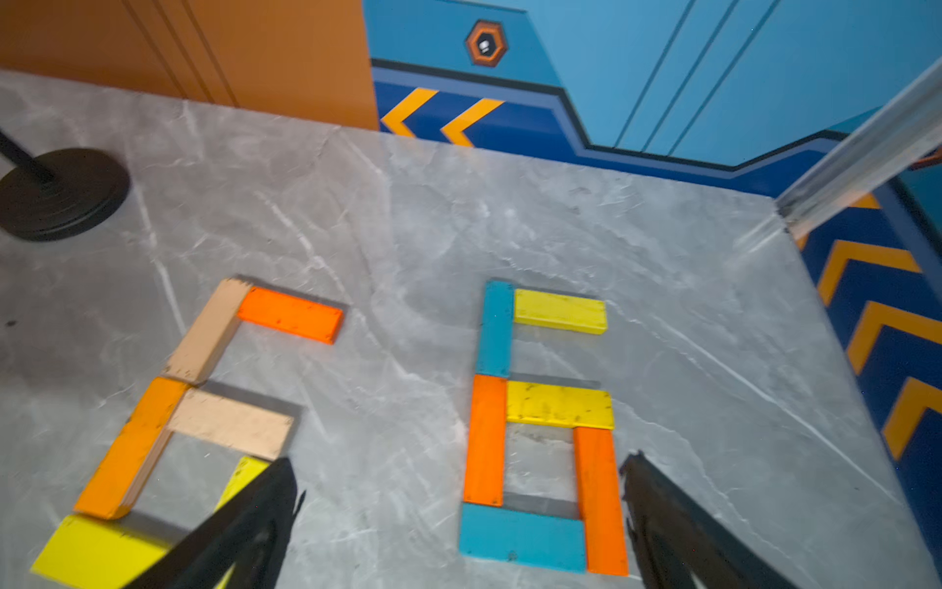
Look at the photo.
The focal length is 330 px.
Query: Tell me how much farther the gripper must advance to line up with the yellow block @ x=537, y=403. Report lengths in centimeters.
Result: Roughly 15 centimeters.
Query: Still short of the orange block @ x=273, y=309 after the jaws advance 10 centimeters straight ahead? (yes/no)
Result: Yes.
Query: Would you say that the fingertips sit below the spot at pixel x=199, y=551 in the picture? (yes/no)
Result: No.
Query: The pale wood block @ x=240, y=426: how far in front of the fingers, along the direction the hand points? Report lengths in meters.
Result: Roughly 0.12 meters.
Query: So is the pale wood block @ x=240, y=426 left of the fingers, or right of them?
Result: Left.
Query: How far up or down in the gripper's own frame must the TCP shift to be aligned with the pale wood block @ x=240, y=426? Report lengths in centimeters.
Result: Down by 12 centimeters.
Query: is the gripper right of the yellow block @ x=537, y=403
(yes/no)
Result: No.
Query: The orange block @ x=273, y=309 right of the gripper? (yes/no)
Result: No.
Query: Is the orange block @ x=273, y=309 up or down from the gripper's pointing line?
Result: Down.
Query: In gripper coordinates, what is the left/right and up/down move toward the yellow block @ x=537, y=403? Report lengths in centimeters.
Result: Right by 6 centimeters, down by 12 centimeters.
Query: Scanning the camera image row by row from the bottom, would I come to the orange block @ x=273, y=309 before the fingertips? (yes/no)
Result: No.
